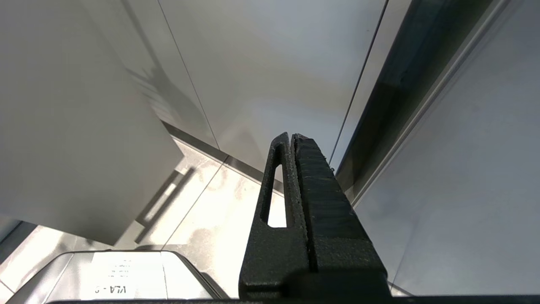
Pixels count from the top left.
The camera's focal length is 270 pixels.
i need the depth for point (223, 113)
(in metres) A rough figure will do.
roughly 0.62 m
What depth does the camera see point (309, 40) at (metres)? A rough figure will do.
roughly 0.35 m
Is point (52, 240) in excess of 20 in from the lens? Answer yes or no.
yes
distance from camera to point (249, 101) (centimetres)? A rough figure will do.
roughly 53 cm
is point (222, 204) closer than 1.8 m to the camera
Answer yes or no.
yes
